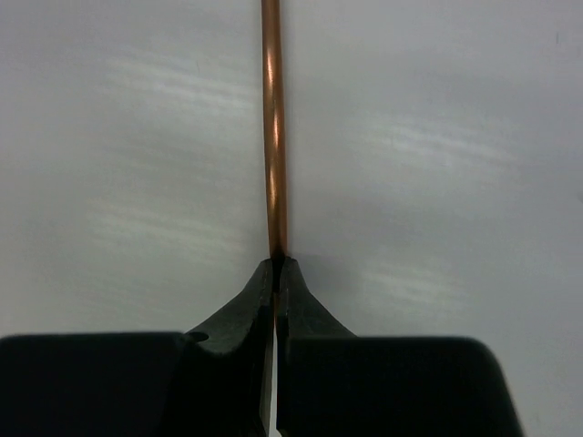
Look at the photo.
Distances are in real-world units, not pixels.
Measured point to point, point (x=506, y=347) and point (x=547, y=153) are 8.3 cm apart.
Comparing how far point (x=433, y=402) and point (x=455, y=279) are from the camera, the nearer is point (x=433, y=402).
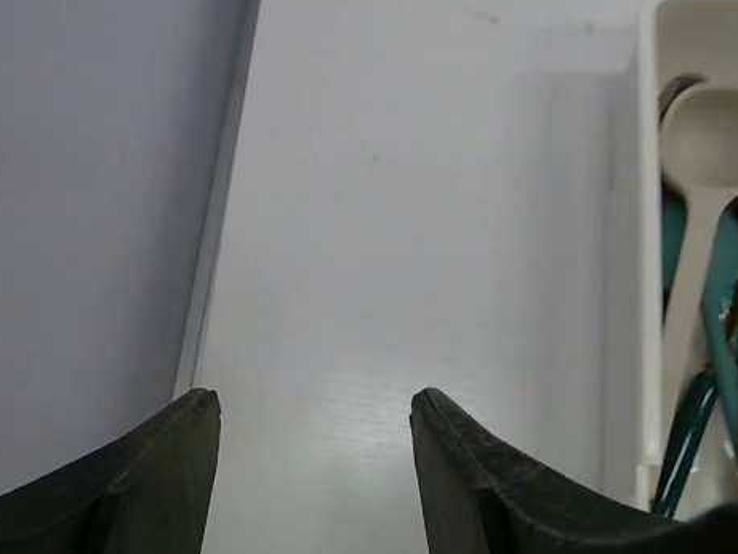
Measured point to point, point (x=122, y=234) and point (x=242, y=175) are 7.1 cm apart.
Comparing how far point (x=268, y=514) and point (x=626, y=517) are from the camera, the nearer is point (x=626, y=517).
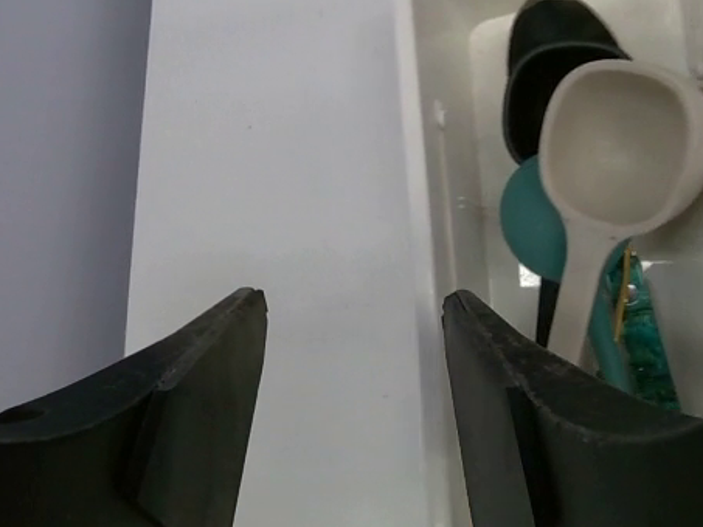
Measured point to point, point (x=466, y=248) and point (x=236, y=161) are 13.8 cm apart.
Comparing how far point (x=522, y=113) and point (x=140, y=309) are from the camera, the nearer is point (x=522, y=113).
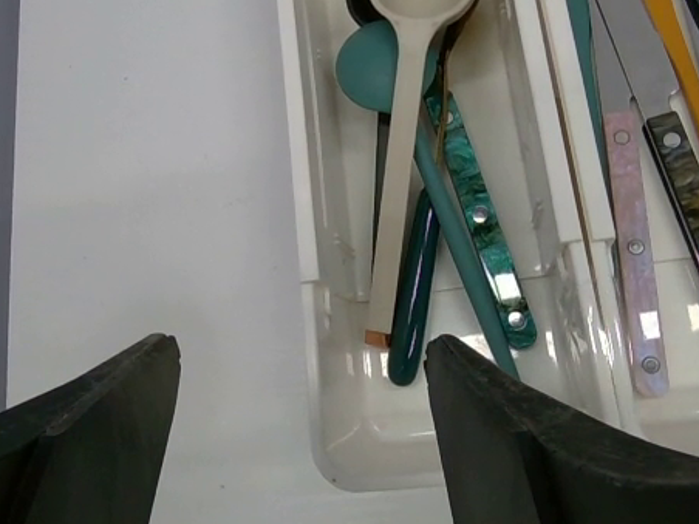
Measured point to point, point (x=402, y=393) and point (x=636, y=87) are 16.0 cm apart.
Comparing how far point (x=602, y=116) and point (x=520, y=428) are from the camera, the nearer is point (x=520, y=428).
